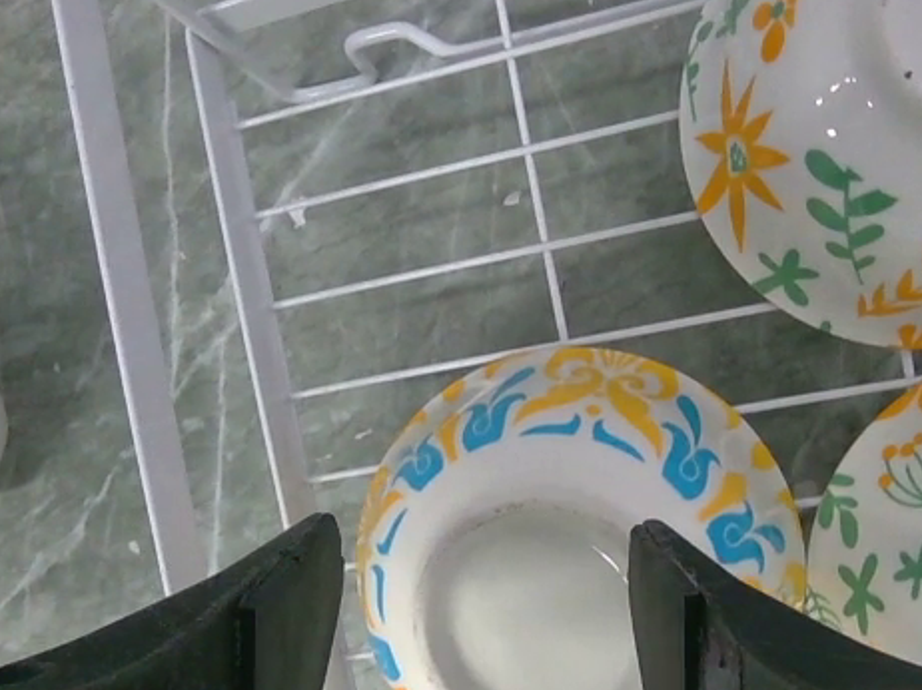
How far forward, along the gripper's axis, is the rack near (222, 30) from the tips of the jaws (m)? 0.150 m
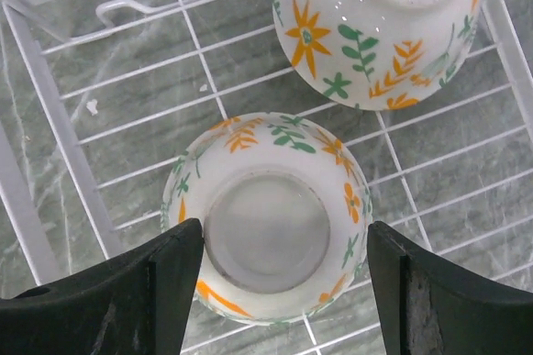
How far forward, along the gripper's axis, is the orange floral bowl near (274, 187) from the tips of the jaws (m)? 0.013 m
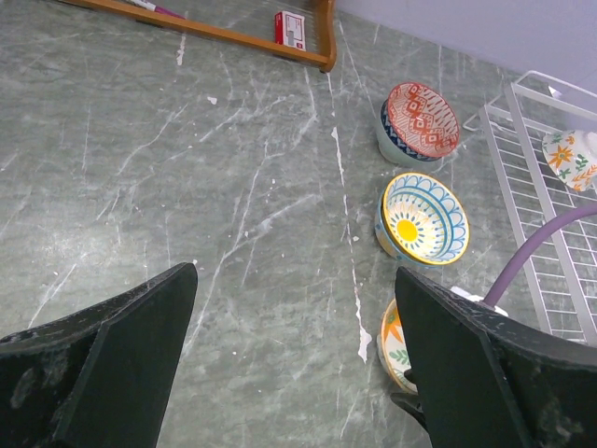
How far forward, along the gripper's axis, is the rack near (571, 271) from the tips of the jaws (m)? 0.167 m
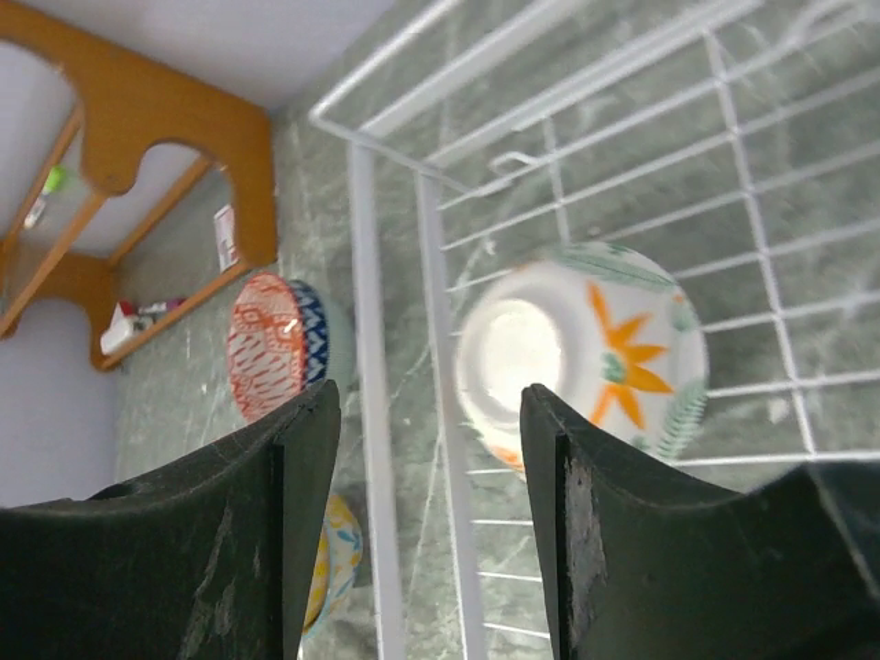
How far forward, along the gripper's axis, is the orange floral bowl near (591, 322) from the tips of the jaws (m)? 0.051 m
